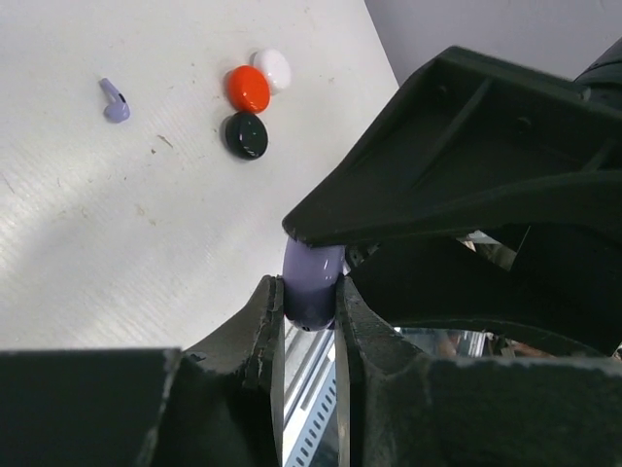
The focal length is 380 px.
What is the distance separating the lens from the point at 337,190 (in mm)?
121

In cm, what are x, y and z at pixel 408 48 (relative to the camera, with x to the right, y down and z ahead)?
(17.8, -34.6, 69.3)

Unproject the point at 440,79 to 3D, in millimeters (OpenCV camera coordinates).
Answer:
(44, -54, 130)

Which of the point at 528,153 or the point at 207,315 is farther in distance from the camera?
the point at 207,315

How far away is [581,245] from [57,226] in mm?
301

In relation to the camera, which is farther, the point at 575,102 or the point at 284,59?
the point at 284,59

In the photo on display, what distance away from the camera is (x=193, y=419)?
43 mm

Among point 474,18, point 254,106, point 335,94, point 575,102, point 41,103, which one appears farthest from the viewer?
point 474,18

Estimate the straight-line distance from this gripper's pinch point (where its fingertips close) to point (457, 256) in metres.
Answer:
0.074

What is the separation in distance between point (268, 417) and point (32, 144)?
0.886 feet

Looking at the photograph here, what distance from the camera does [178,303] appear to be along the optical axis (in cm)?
32.5

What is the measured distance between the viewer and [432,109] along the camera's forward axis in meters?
0.132

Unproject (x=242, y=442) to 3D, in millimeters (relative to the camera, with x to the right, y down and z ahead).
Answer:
(-12, 34, 63)

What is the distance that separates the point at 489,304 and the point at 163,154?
0.281 metres

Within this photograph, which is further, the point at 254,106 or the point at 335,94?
the point at 335,94

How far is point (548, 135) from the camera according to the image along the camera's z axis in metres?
0.111

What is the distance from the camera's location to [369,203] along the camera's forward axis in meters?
0.115

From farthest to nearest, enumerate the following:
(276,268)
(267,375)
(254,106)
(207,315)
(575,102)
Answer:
(276,268), (254,106), (207,315), (575,102), (267,375)

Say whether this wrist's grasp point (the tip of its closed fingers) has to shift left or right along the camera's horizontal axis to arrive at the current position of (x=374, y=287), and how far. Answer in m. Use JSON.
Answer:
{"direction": "right", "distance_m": 0.028}

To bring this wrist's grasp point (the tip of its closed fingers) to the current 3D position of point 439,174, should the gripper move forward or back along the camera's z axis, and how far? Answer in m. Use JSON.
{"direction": "back", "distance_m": 0.034}

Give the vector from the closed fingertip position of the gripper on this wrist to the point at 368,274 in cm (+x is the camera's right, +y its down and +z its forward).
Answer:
(2.6, -0.1, 2.7)

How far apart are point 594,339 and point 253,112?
34.7 cm

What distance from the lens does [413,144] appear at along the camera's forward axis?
125 mm

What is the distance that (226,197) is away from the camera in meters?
0.376

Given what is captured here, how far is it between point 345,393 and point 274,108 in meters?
0.403

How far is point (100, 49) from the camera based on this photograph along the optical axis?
0.966ft

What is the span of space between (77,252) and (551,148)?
0.942ft
